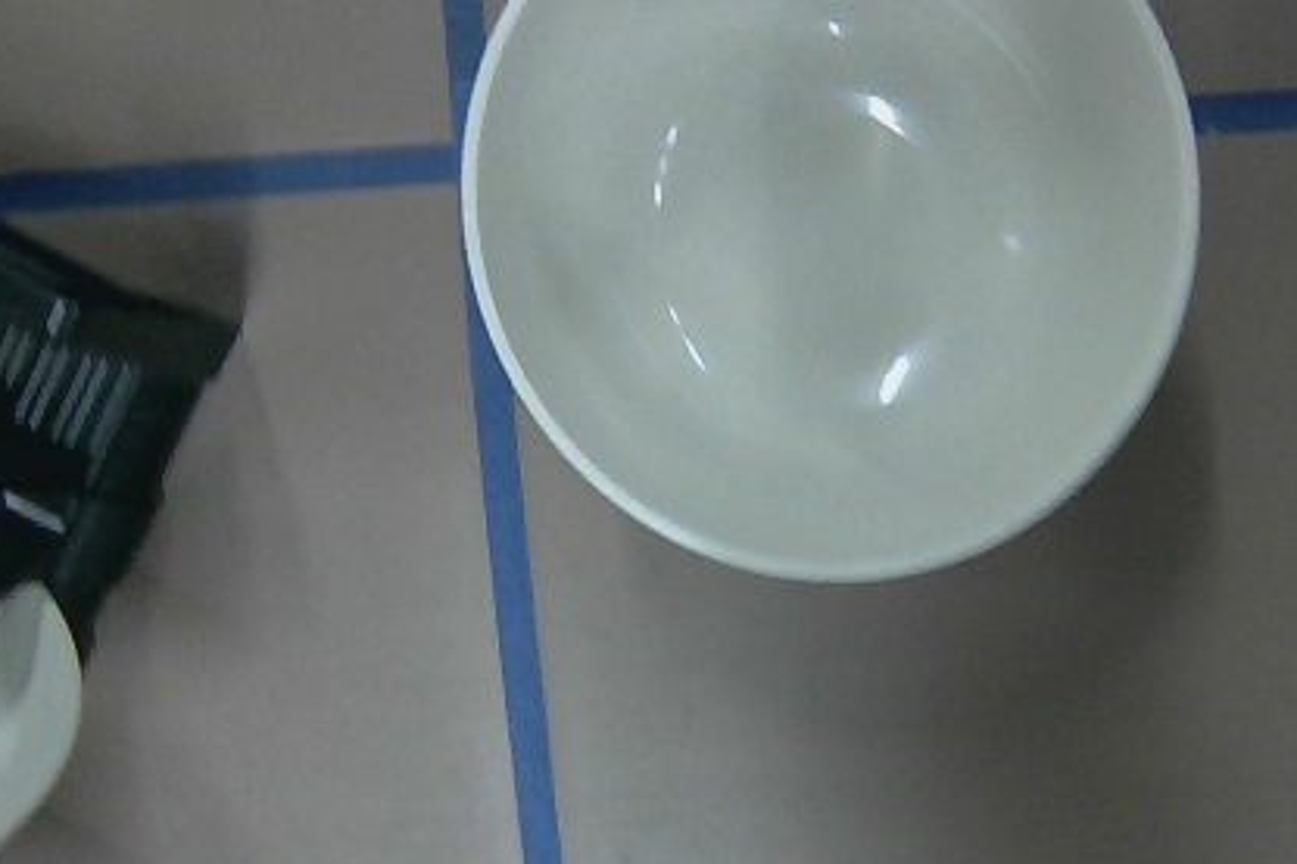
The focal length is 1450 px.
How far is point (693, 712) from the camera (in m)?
0.378
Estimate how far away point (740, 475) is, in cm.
33.7
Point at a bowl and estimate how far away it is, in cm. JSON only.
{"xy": [834, 145], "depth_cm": 35.6}
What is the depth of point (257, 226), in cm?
36.3
